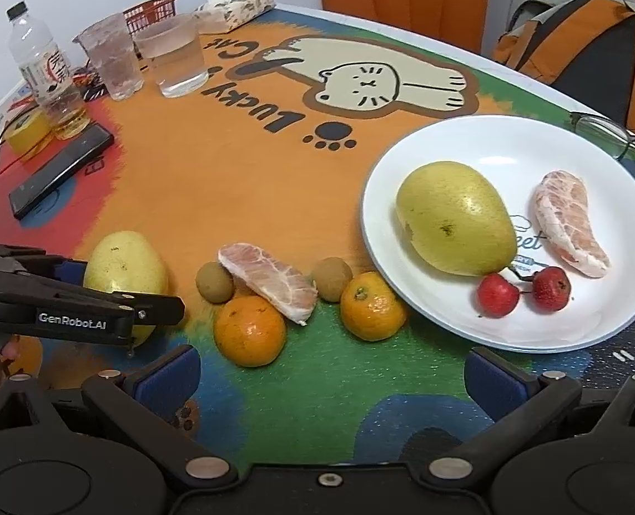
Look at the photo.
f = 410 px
Prompt: Point [436, 496] is how far from the camera? Give it in cm. Leave out the unit.
Response: 5.2

Prompt: Point [543, 357] is how far from the camera? Give it in cm. Leave out the unit.
Response: 21.3

Prompt: Point [22, 337] is how far from the camera? Give it in cm. Leave out the unit.
Response: 29.5

Prompt: Point [517, 185] is how far from the camera? Give it in cm. Leave out the unit.
Response: 28.7

Prompt: Point [270, 327] is how far from the camera? Give it in cm. Leave out the unit.
Response: 22.6

